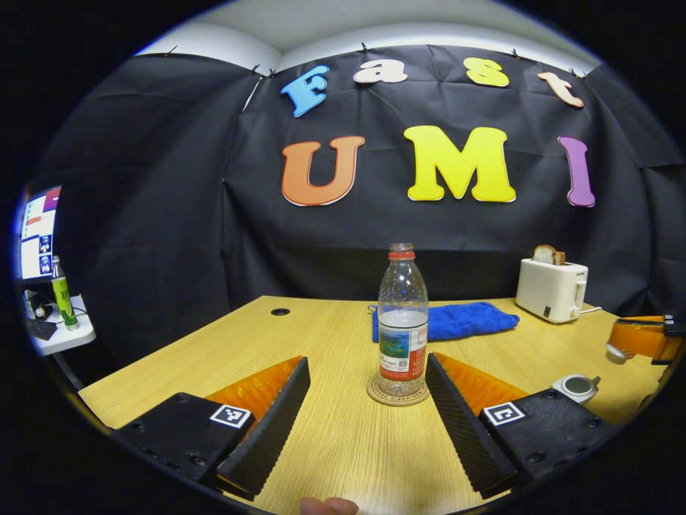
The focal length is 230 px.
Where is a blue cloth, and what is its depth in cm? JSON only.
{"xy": [460, 320], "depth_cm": 44.2}
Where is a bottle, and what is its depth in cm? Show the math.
Location: (402, 302)
Edge pixels: (378, 319), (427, 319)
Size in pixels = 427 - 378 = 49 px
Physical size ≈ 5.1 cm
Distance from the camera = focal length × physical size / size in pixels = 230 × 5.1 / 49 = 23.9 cm
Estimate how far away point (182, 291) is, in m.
0.552
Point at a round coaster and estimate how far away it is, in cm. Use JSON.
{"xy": [399, 402], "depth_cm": 22.3}
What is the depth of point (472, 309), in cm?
49.8
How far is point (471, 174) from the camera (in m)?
0.578
